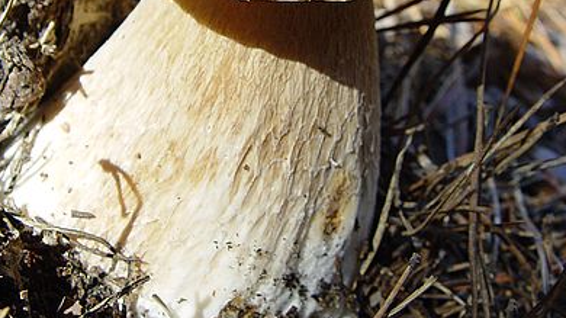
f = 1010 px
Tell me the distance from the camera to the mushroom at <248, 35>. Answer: roughly 237 mm
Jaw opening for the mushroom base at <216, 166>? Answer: roughly 78 mm
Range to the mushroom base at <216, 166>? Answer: roughly 233 mm
